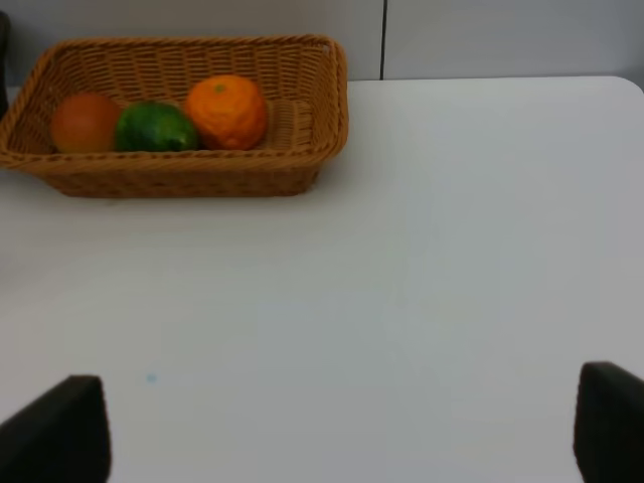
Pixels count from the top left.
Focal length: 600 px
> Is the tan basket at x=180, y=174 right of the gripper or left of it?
left
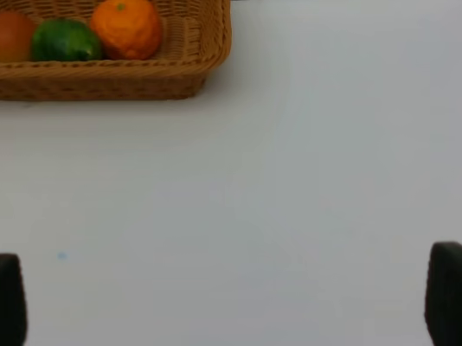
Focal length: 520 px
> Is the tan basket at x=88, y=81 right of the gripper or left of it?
left
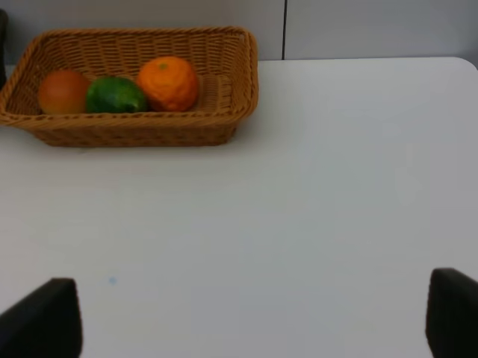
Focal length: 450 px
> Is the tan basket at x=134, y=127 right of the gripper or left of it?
left
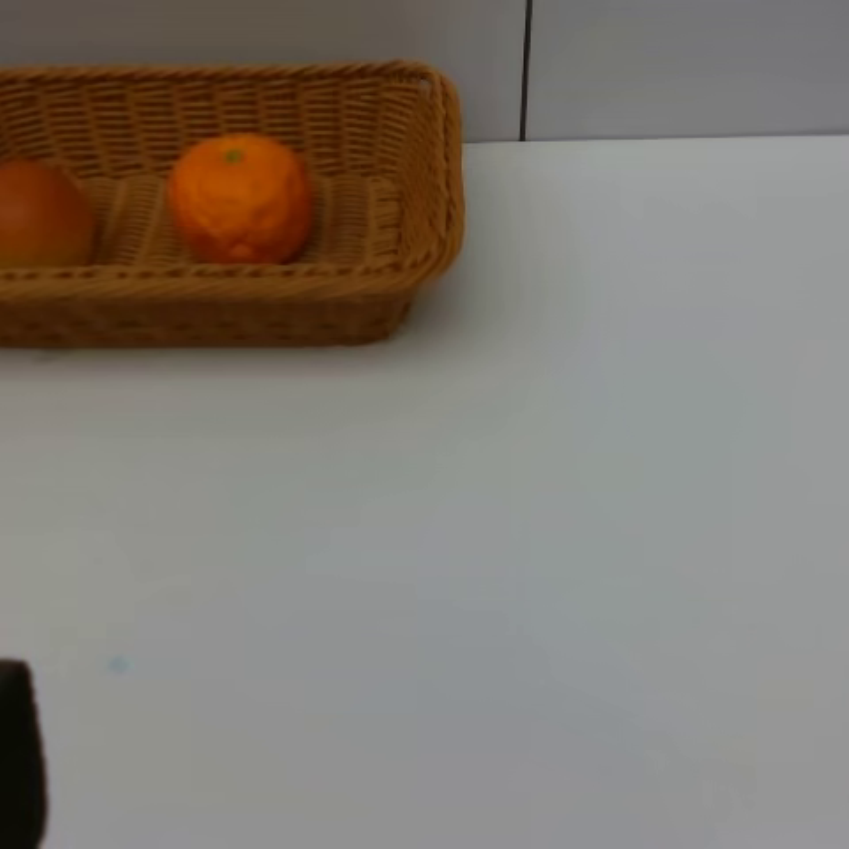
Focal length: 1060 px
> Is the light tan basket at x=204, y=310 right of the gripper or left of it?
left
